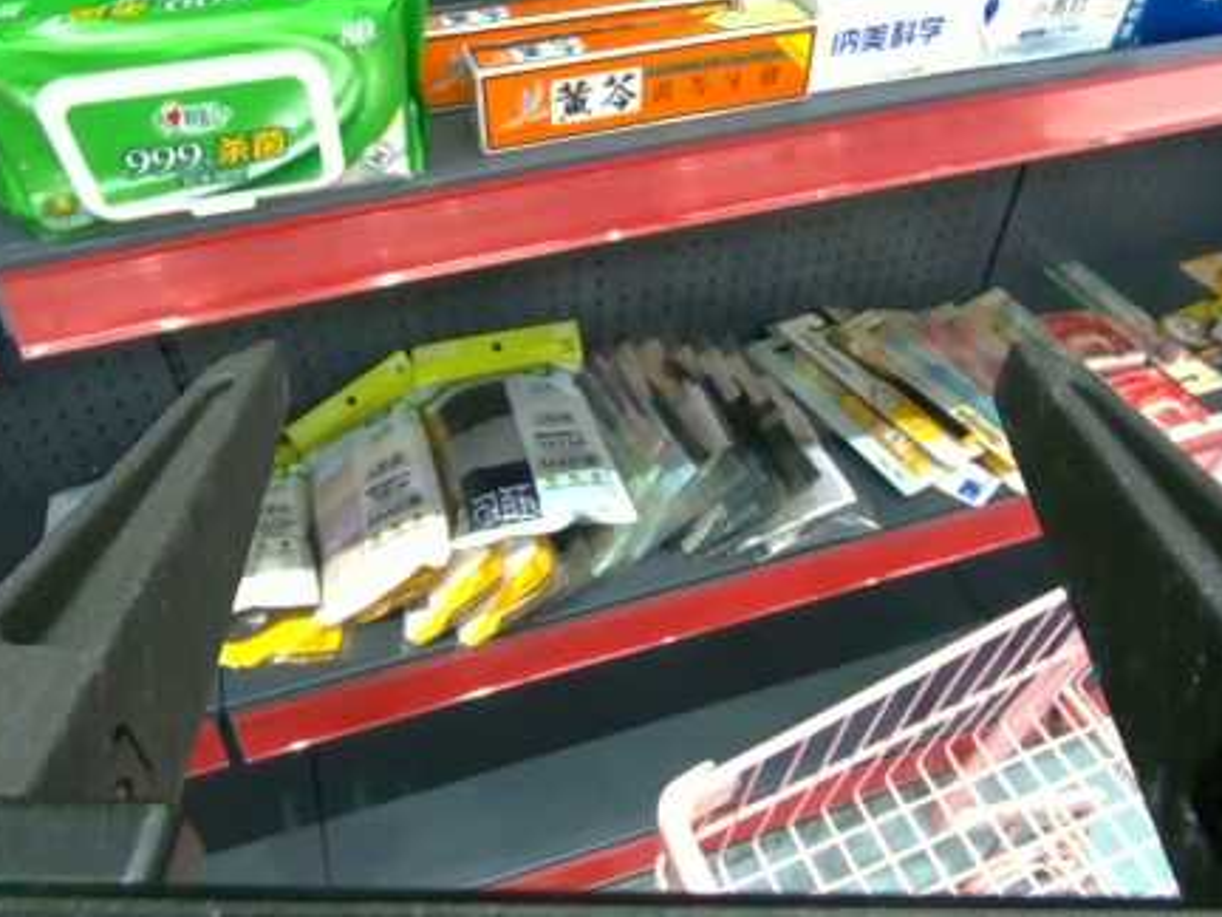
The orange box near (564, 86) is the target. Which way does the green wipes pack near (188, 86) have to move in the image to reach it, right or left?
right
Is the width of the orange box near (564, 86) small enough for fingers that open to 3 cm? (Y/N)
N
